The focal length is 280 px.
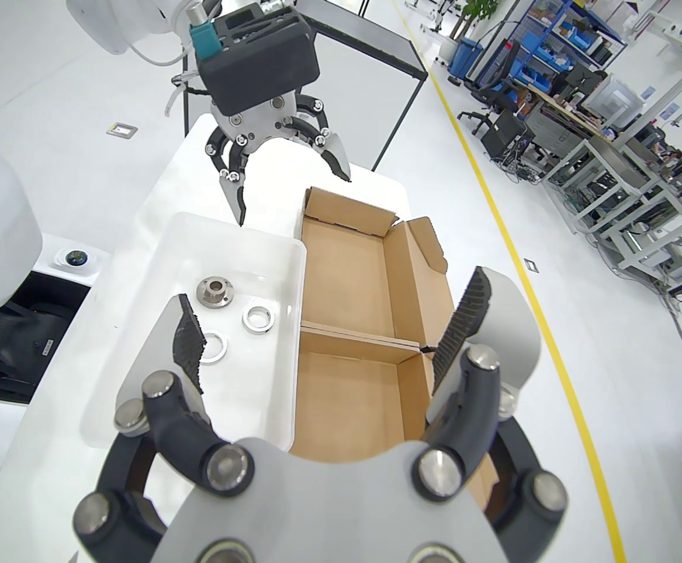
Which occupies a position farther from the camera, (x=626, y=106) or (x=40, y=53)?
(x=626, y=106)

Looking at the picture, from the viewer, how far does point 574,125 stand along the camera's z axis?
3.373 metres

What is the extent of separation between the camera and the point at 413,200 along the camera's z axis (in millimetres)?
2189

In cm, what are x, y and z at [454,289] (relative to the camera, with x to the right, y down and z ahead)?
(70.2, 5.3, 177.9)

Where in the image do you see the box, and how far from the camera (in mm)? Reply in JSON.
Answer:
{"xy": [350, 285], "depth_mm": 565}

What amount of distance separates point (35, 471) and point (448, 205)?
2.528 m

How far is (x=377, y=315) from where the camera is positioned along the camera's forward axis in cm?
54.8

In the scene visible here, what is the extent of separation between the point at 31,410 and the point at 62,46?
9.097ft

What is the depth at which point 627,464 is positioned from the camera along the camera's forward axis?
149.1 cm

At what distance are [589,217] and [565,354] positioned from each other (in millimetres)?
2551

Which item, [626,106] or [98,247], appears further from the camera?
[626,106]

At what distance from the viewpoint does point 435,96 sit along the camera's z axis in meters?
3.947

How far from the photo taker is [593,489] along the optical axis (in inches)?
52.44

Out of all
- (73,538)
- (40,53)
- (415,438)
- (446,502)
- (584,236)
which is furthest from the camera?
(584,236)

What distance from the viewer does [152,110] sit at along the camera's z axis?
1.653 meters

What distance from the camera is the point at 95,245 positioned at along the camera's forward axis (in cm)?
108.4

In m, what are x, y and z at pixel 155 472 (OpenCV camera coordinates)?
(-0.211, 0.216, 0.307)

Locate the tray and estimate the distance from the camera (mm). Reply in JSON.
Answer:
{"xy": [151, 308], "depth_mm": 396}

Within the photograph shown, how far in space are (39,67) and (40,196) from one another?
1.197 meters
